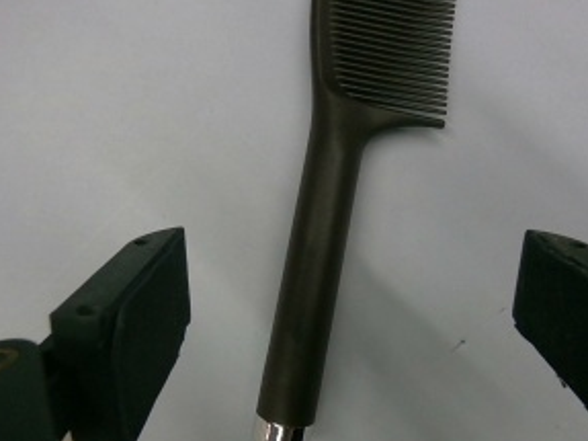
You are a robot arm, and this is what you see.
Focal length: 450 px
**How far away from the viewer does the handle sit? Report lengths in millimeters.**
145 millimetres

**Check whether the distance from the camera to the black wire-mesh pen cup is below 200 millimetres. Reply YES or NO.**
not in the image

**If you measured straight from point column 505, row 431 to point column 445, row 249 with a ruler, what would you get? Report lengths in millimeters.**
64 millimetres

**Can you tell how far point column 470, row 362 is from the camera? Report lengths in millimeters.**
149 millimetres

